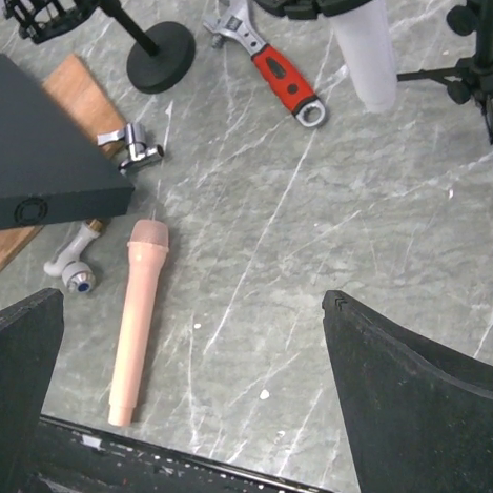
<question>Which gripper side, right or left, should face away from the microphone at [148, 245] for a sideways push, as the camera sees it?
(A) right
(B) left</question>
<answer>(A) right</answer>
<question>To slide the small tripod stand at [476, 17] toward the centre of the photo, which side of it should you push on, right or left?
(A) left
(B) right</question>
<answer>(B) right</answer>
